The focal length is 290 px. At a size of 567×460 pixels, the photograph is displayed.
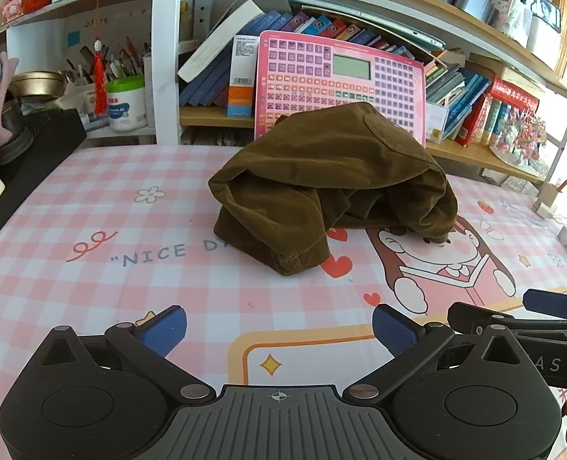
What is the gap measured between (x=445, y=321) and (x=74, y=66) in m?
0.859

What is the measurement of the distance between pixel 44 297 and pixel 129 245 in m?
0.105

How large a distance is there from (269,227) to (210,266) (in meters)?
0.068

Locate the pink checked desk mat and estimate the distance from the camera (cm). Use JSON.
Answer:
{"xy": [86, 211], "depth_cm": 29.1}

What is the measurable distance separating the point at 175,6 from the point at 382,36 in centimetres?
35.4

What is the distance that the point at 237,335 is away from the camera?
205mm

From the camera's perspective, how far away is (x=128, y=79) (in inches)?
17.77

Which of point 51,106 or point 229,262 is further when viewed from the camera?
point 51,106

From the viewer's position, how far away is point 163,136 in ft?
1.437

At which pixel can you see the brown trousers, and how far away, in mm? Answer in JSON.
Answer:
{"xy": [329, 188], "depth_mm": 264}

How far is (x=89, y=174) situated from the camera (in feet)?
1.166

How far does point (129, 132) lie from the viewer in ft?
1.574

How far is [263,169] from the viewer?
24.6 centimetres

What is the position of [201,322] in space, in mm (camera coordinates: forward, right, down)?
(209, -63, 71)

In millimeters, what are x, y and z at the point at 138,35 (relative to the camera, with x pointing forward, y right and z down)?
(523, -352, -480)

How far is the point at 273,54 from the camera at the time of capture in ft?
1.276

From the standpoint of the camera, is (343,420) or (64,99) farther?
(64,99)

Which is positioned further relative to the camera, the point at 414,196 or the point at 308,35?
the point at 308,35

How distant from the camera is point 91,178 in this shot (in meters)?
0.348
